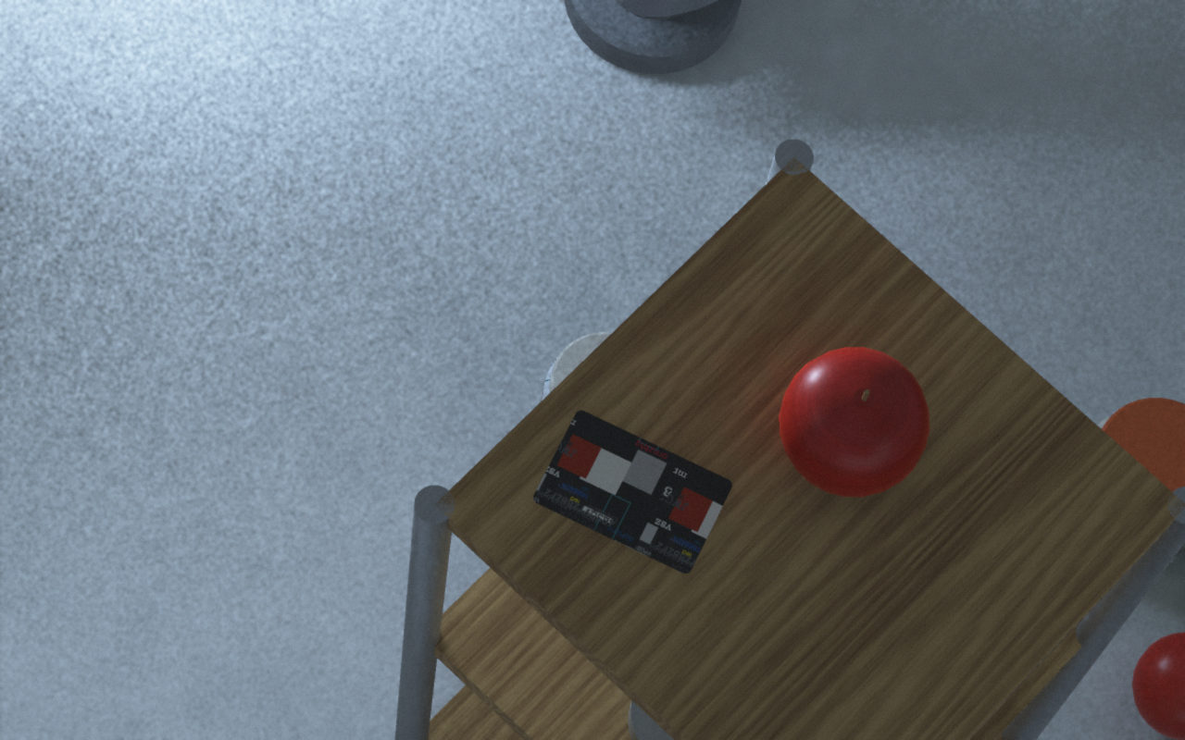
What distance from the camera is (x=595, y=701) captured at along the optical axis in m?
1.975

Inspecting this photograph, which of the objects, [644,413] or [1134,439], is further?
[1134,439]

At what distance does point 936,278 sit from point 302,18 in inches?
17.83

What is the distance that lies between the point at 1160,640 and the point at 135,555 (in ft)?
2.100

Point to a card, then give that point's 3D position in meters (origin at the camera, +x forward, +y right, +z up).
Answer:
(632, 491), at (1.773, 0.020, -0.060)

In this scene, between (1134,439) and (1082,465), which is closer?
(1082,465)

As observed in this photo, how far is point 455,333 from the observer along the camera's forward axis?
2.309m

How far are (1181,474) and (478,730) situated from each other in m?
0.458

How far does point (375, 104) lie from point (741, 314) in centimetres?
61.0

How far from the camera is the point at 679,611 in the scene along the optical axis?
5.754 ft

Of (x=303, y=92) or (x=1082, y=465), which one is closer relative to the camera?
(x=1082, y=465)

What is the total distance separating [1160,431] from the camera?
2.204m

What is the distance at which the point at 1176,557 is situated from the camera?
7.481ft

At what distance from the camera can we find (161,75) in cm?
235.7

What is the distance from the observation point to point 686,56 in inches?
92.99

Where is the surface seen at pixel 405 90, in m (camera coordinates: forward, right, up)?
(2.366, -0.124, 0.185)

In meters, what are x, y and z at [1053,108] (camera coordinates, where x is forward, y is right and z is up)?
(2.395, 0.307, 0.175)

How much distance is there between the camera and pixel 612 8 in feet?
7.737
